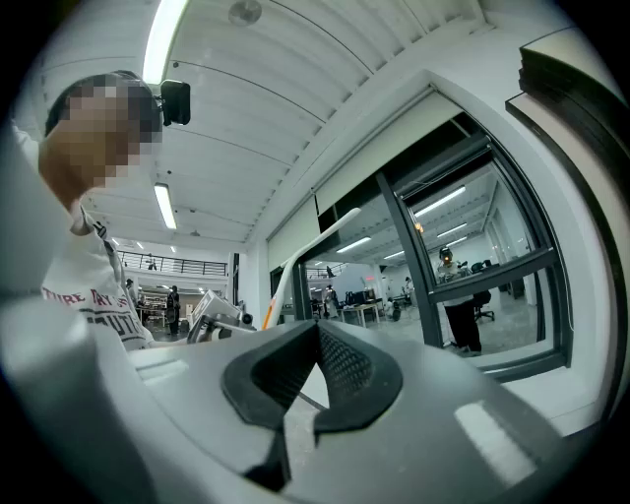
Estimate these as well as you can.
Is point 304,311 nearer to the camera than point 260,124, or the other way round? Point 260,124
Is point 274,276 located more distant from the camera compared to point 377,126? Yes
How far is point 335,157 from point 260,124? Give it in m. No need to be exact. 0.9 m
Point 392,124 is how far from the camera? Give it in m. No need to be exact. 1.0 m
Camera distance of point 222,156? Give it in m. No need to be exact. 1.5 m
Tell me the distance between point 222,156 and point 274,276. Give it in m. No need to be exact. 2.1 m
